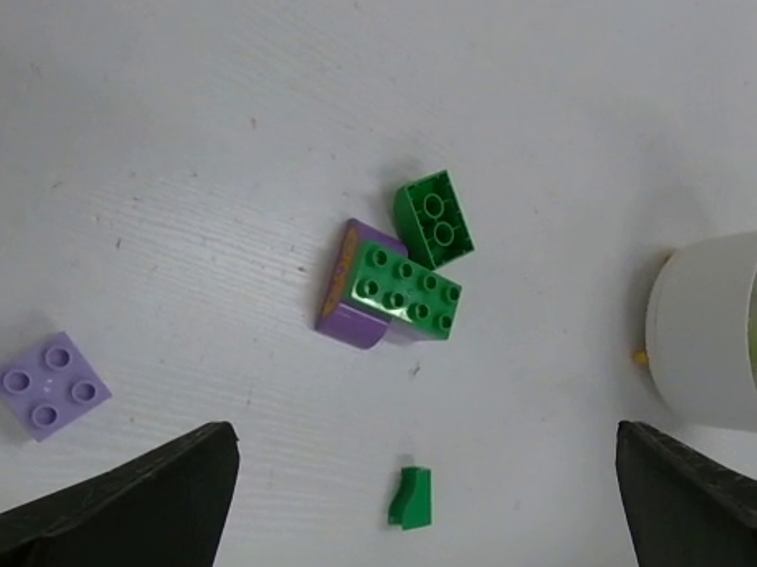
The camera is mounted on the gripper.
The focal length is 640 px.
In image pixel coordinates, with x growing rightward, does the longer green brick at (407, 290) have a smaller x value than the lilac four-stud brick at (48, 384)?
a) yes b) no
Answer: b) no
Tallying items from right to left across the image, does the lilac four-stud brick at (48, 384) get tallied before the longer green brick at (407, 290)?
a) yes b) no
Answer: b) no
